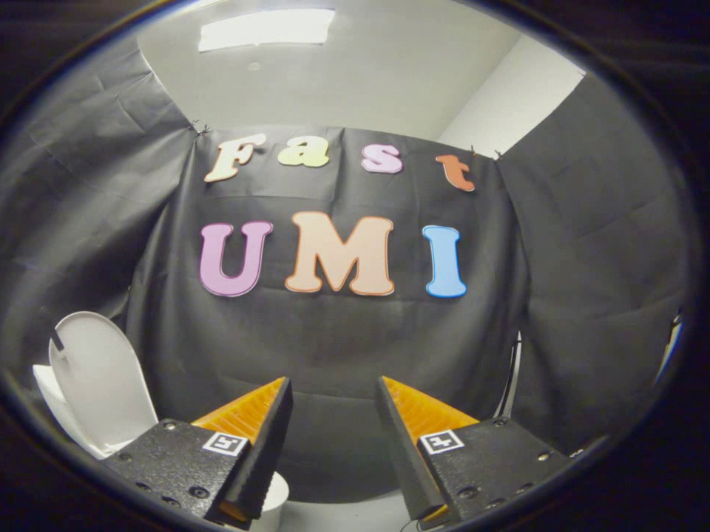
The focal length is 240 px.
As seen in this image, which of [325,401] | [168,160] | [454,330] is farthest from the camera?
[168,160]

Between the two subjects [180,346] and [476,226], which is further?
[476,226]

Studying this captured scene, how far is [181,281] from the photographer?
675 millimetres

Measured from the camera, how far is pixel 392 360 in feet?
2.057

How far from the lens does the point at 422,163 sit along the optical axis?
98.5 centimetres

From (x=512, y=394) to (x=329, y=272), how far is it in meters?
0.880

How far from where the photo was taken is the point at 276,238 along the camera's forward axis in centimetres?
77.3

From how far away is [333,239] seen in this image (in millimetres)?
775

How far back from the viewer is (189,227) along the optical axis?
79.0cm

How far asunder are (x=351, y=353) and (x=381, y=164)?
2.784ft

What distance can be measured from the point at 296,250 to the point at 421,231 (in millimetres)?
442

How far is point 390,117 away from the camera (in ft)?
7.044

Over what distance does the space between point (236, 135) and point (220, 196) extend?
1.874ft

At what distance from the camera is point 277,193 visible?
33.60 inches

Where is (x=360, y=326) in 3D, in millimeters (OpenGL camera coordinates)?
(17, -200, -664)

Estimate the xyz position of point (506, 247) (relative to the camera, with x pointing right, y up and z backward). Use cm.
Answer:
(61.8, 9.1, -82.1)

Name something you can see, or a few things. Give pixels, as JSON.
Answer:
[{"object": "white toilet lid", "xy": [97, 380]}, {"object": "light panel", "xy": [267, 29]}]
